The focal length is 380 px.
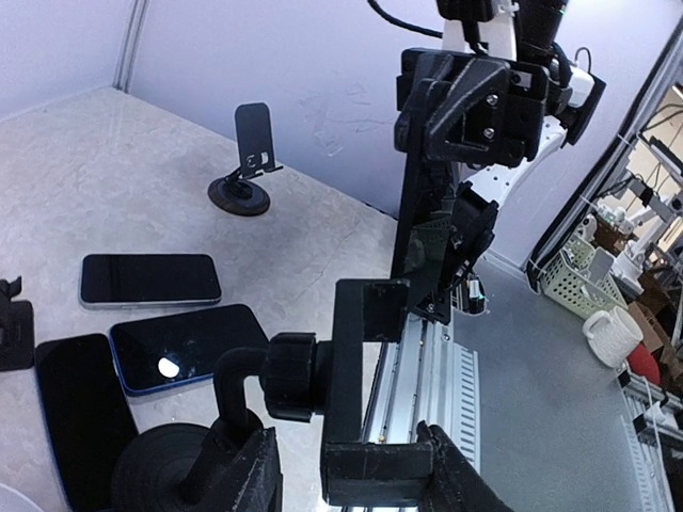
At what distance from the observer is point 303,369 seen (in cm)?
9.3

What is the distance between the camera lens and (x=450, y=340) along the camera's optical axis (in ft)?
1.556

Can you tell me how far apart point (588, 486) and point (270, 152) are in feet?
2.070

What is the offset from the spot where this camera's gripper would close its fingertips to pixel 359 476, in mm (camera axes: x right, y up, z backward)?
(2, 5, 25)

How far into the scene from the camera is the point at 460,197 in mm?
480

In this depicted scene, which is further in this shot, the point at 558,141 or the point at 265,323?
the point at 558,141

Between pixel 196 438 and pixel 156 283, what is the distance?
0.170 metres

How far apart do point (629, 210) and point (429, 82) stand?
1.192 metres

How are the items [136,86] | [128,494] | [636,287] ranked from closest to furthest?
[128,494], [136,86], [636,287]

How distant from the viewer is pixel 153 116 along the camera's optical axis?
2.065ft

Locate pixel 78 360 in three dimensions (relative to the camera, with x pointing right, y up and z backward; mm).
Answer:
(-215, -84, -247)

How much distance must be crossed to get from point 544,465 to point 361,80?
67.6cm

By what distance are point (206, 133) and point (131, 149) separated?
0.172 metres

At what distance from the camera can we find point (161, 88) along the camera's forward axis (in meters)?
0.727

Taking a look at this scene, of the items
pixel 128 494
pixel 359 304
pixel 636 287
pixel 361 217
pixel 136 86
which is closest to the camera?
pixel 359 304

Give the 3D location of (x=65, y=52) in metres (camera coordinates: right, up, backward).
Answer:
(-0.532, 0.392, -0.511)

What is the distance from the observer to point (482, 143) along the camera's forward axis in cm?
20.9

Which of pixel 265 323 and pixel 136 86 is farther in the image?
pixel 136 86

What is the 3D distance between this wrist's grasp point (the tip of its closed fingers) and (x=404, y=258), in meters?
0.130

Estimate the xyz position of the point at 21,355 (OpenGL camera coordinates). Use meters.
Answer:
(-0.262, -0.081, -0.222)

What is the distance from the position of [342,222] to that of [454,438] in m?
0.367

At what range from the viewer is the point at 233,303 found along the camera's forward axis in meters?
0.379

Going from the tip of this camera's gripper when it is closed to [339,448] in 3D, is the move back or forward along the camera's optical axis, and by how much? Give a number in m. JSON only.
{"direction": "back", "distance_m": 0.023}

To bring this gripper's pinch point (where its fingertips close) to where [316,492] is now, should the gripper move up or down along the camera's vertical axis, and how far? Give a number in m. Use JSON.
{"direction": "down", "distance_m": 0.137}

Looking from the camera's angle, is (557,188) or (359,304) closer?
(359,304)

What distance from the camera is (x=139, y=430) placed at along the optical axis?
0.783 ft

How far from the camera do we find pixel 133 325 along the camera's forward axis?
0.976 feet
